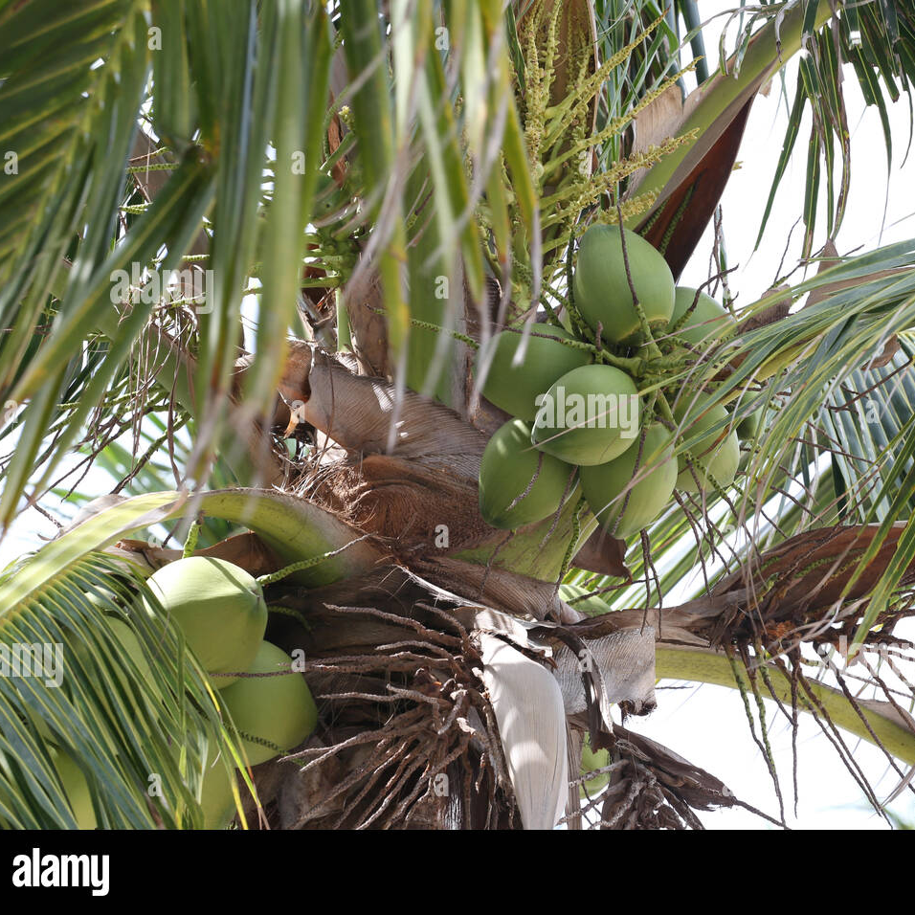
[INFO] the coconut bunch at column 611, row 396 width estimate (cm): 50
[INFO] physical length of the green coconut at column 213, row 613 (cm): 23
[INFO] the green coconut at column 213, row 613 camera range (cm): 303
